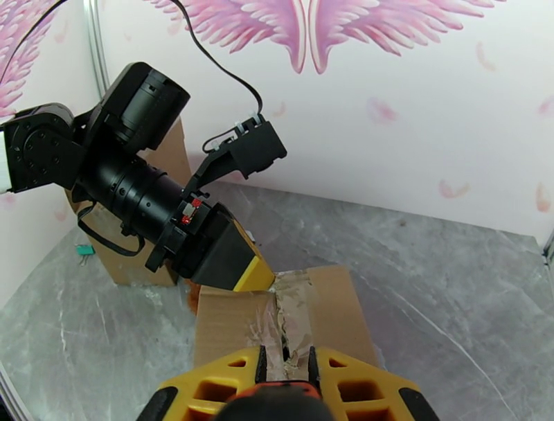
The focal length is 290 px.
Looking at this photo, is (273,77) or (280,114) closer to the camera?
(273,77)

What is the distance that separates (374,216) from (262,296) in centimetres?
38.1

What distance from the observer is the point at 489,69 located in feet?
1.14

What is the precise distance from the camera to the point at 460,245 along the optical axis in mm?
475

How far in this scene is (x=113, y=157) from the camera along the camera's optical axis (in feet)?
0.67

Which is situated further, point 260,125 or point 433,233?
point 433,233

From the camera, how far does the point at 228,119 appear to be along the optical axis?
601 mm

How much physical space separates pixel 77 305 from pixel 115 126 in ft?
1.33

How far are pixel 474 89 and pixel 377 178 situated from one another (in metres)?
0.27

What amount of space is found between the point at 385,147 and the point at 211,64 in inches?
15.29

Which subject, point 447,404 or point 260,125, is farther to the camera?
point 447,404

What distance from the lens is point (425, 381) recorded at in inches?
11.37

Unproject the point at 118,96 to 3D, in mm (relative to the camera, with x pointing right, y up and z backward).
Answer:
(-130, 90, -185)

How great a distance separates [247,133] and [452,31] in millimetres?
401

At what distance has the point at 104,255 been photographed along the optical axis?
407 millimetres

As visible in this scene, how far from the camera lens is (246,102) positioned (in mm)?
563

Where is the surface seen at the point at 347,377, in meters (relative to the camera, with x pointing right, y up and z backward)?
(0.017, -0.045, -0.069)

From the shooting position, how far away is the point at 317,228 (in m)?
0.55

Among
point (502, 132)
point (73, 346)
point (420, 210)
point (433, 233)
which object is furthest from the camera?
point (420, 210)

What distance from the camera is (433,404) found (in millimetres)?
261

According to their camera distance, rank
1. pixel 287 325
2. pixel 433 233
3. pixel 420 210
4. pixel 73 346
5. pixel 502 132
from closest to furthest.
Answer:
pixel 287 325 → pixel 73 346 → pixel 502 132 → pixel 433 233 → pixel 420 210

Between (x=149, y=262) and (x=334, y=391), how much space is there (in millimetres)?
173

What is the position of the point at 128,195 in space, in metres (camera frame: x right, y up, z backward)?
(-0.124, 0.013, -0.205)
